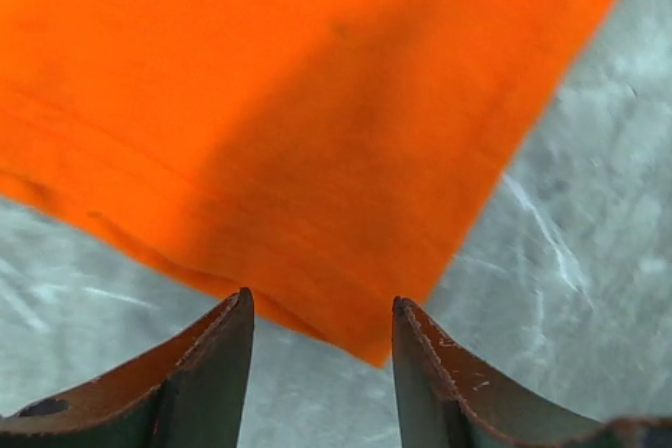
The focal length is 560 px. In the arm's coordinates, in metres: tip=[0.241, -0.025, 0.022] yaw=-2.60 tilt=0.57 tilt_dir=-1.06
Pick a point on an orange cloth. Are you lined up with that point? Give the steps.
Orange cloth: at (277, 94)
Going straight down, the gripper lands at: (323, 286)
Error right in the picture ≈ -0.011 m
Error up in the picture ≈ 0.055 m
Picture right, in the arm's axes = (cos(yaw), sin(yaw)) = (cos(-2.60), sin(-2.60)) = (-0.857, -0.516)
Picture up, in the arm's axes = (-sin(yaw), cos(yaw)) = (0.516, -0.857)
Move = error right × picture right + error up × picture up = -0.011 × (-0.857, -0.516) + 0.055 × (0.516, -0.857) = (0.038, -0.041) m
Target = tip + move = (0.241, -0.025) + (0.038, -0.041) = (0.279, -0.066) m
Length of the move = √(0.038² + (-0.041)²) = 0.056 m
Lined up (within 0.02 m)? 0.056 ≥ 0.02, so no
